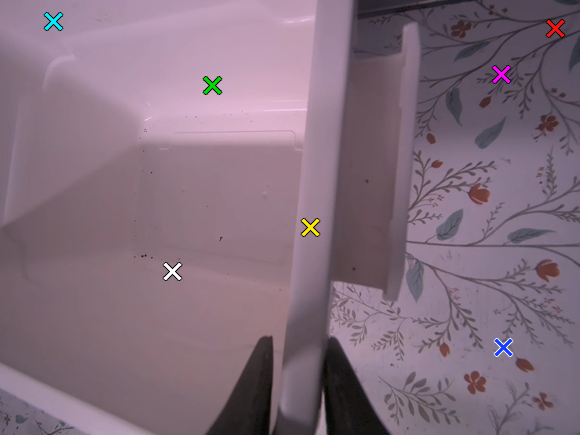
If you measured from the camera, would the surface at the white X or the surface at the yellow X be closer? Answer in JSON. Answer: {"result": "surface at the yellow X"}
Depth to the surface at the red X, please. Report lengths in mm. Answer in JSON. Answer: {"result_mm": 195}
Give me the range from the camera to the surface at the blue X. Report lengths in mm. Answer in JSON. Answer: {"result_mm": 199}
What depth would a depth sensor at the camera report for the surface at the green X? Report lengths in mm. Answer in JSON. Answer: {"result_mm": 241}
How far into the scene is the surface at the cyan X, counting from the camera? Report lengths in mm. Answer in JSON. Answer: {"result_mm": 181}
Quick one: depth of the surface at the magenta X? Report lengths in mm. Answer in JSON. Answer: {"result_mm": 207}
